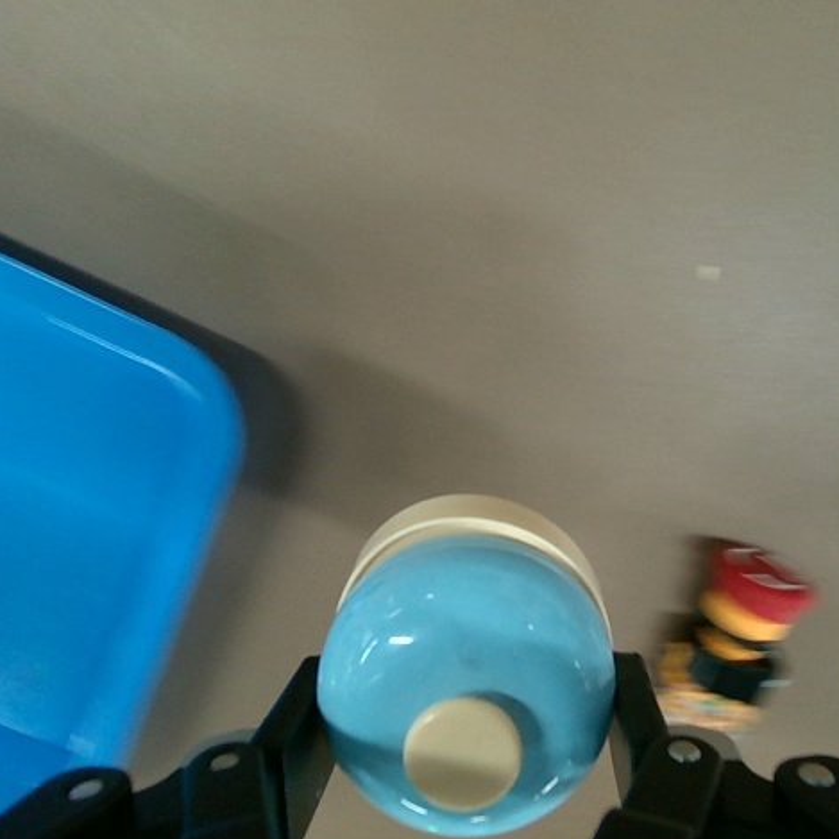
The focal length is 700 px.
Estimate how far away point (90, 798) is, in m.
0.101
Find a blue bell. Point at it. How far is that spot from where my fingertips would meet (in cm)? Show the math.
Where the fingertips would meet: pixel (471, 684), depth ≈ 16.4 cm
Blue bell: pixel (466, 702), depth ≈ 11.6 cm
Ahead = object depth - fingertip depth = 11.6 - 16.4 = -4.8 cm
Right of the fingertips ≈ 0.2 cm
Down from the fingertips ≈ -1.4 cm
Distance = sqrt(ahead^2 + right^2 + down^2) = sqrt((-4.8)^2 + 0.2^2 + (-1.4)^2) = 5.0 cm
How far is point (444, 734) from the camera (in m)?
0.116
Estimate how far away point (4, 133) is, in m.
0.252
